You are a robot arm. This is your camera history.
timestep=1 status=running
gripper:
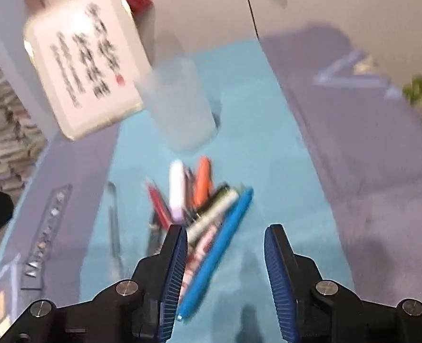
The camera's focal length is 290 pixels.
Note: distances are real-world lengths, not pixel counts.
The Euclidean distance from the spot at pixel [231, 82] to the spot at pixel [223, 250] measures 29 centimeters.
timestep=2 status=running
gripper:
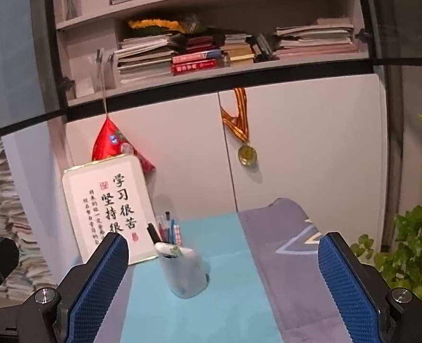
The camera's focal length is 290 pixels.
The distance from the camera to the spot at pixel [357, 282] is 8 centimeters.
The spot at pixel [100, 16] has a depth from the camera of 80 centimeters.
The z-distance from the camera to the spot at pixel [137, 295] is 52 centimeters.
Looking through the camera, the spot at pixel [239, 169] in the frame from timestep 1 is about 32 centimeters away.
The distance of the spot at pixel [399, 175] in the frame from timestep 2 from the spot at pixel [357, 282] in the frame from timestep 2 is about 104 centimeters.
